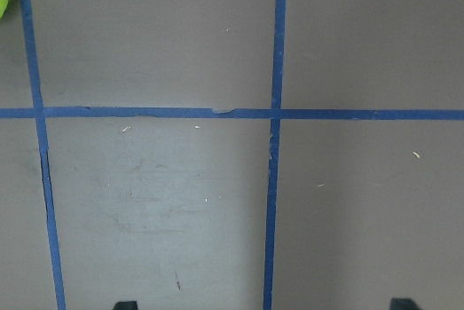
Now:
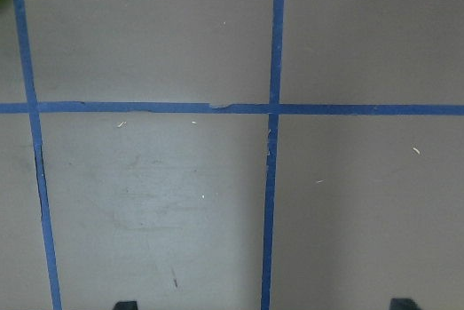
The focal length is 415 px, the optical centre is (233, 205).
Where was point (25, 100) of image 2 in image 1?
[31, 105]
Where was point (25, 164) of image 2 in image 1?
[31, 168]
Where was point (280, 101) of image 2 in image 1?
[282, 106]
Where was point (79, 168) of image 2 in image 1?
[84, 172]
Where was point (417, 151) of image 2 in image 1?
[417, 155]
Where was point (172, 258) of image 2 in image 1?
[175, 260]
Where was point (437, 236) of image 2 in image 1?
[437, 239]
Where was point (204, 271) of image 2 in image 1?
[207, 274]
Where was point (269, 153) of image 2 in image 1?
[271, 157]
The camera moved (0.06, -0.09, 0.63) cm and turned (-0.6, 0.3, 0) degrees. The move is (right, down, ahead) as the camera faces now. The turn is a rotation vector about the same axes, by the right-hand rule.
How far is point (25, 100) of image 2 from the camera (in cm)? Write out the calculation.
In image 1: (31, 105)
Lens distortion: small
Corrected for the turn = (31, 105) rotated by (0.6, -0.3, 0) degrees = (28, 100)
Disparity in x = 28 - 25 = 3 px, too small to triangulate
Depth by eye ≈ 40.8 cm
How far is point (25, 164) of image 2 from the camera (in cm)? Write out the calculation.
In image 1: (31, 168)
Lens distortion: small
Corrected for the turn = (31, 168) rotated by (0.6, -0.3, 0) degrees = (28, 164)
Disparity in x = 28 - 25 = 3 px, too small to triangulate
Depth by eye ≈ 42.7 cm
